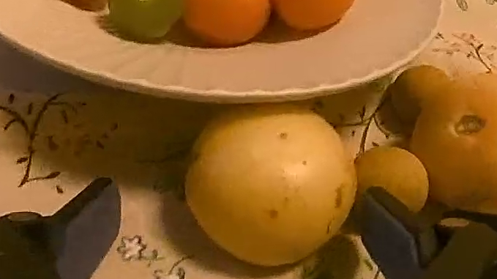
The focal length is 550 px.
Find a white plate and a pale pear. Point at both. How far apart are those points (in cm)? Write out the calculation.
White plate: at (23, 36), depth ≈ 15.5 cm
Pale pear: at (269, 186), depth ≈ 14.1 cm
Difference in the image plane ≈ 8.3 cm
Depth difference = 15.5 − 14.1 = 1.4 cm
Distance = √(difference in the image plane² + depth difference²) = √(8.3² + 1.4²) = 8.4 cm
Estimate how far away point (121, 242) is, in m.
0.152
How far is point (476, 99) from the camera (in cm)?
17.0
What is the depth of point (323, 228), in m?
0.142
